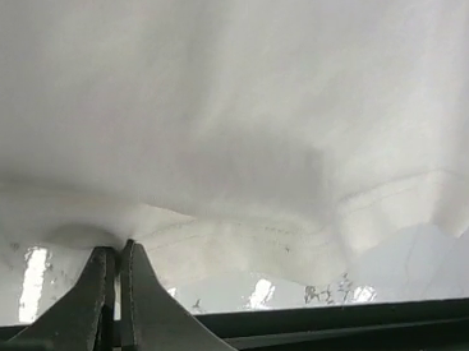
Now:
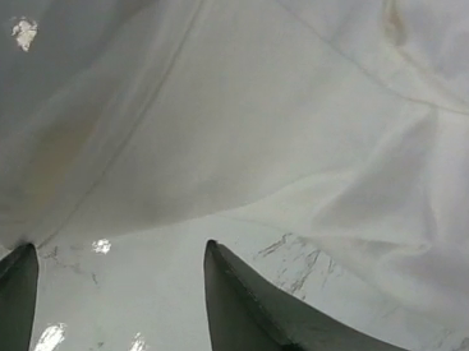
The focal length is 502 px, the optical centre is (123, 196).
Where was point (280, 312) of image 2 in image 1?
on the gripper
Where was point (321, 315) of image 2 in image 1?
on the gripper
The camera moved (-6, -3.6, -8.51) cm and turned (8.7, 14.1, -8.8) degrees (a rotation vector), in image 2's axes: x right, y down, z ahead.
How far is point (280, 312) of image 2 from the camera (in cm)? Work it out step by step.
In image 1: it moves with the camera, so can't triangulate
Estimated depth: about 9.4 cm
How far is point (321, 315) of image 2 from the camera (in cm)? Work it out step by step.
In image 1: it moves with the camera, so can't triangulate
Estimated depth: about 9.4 cm
